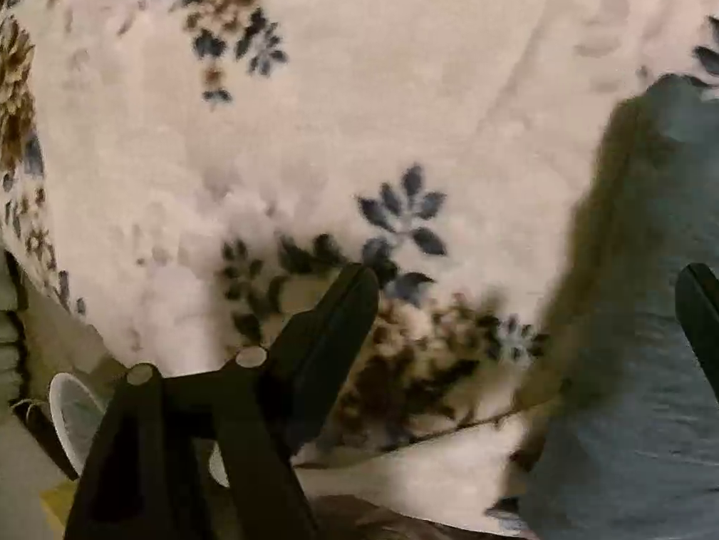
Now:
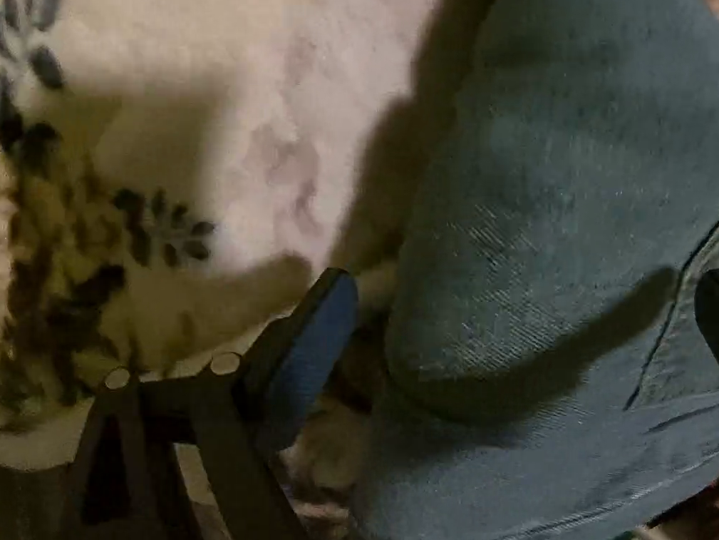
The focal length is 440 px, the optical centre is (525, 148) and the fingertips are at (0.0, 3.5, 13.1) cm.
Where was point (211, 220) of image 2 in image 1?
[548, 333]
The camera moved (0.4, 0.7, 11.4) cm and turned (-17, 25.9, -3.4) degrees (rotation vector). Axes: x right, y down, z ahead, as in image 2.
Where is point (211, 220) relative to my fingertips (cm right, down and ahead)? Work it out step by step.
Same point in image 1: (548, 333)
Lens distortion: too large to triangulate
Estimated depth ≈ 11.3 cm
Right of the camera ≈ -10.1 cm
Down from the camera ≈ 2.3 cm
From the fingertips = (right, down, depth) - fingertips = (-10.1, 2.3, 11.3) - (0.0, 3.5, 13.1) = (-10.1, -1.2, -1.8) cm
Would the fingertips close on that exact spot? no
